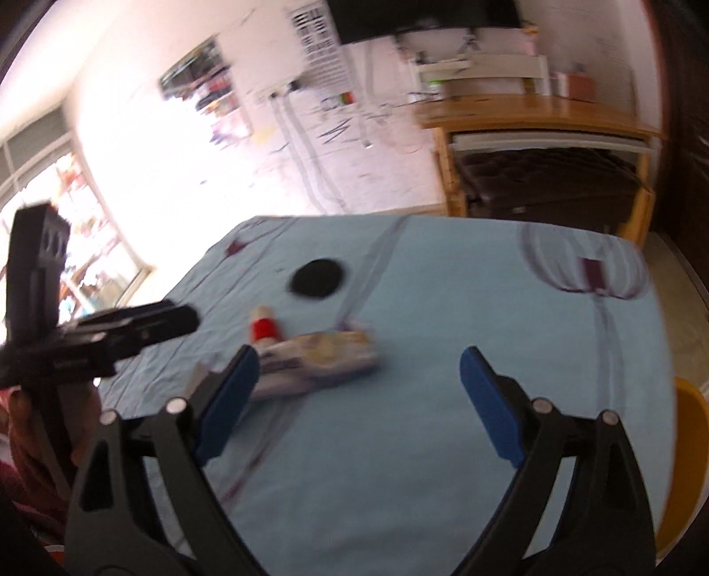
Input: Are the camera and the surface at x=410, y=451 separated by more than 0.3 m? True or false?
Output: False
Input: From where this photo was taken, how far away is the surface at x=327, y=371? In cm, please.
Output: About 16.7 cm
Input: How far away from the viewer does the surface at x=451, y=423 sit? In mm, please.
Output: About 136 mm
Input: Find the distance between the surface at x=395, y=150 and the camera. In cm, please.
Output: About 139.7 cm
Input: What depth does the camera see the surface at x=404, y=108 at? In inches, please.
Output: About 47.8 in
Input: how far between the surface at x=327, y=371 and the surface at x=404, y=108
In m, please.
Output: About 1.440 m
